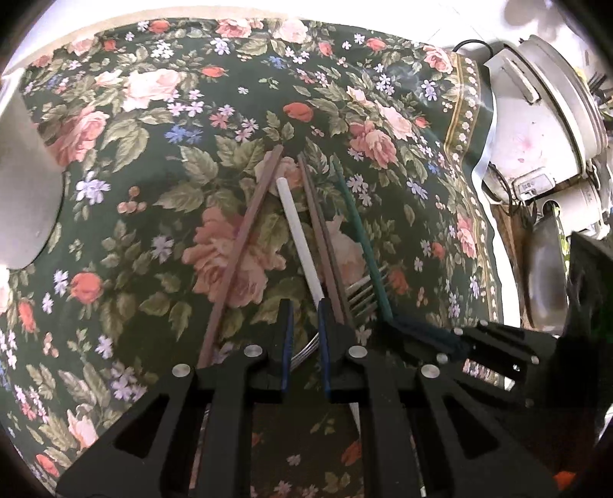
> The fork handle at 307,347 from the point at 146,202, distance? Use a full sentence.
Between the fork handle at 307,347 and the point at 146,202, the distance is 12.8cm.
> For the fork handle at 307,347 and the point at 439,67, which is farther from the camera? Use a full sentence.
Of the fork handle at 307,347 and the point at 439,67, the one with the larger depth is the point at 439,67.
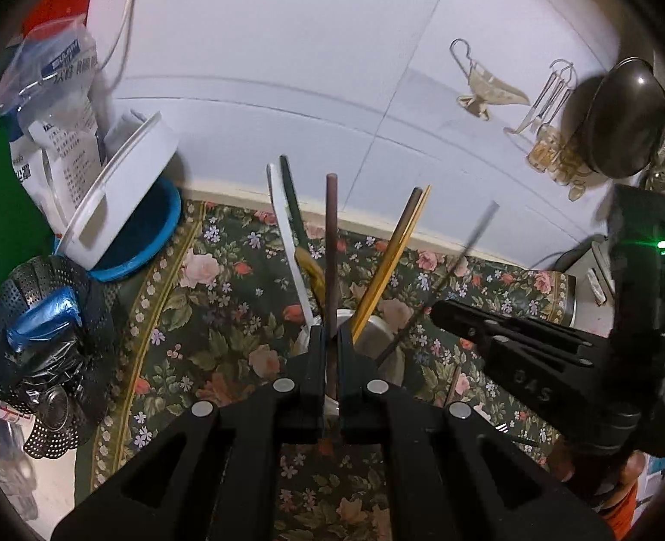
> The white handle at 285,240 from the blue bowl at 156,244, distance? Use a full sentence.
Between the white handle at 285,240 and the blue bowl at 156,244, the distance is 18.0cm.
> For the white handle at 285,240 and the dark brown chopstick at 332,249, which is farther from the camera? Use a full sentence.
Of the white handle at 285,240 and the dark brown chopstick at 332,249, the one with the larger depth is the white handle.
